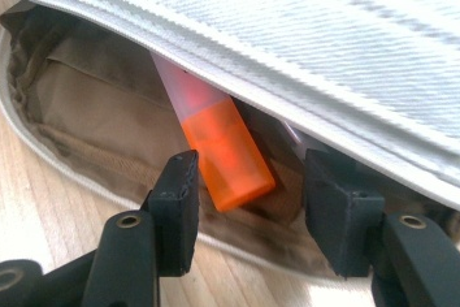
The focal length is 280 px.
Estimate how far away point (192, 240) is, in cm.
8.2
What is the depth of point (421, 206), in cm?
11.7
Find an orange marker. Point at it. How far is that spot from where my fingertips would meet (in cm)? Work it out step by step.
Where the fingertips would meet: pixel (249, 172), depth ≈ 11.2 cm
Orange marker: pixel (228, 152), depth ≈ 10.0 cm
Forward = object depth - fingertip depth = 10.0 - 11.2 = -1.2 cm
Right of the fingertips ≈ -0.8 cm
Down from the fingertips ≈ -0.8 cm
Straight-line distance = √(forward² + right² + down²) = √((-1.2)² + (-0.8)² + (-0.8)²) = 1.6 cm
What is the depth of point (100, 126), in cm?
13.9
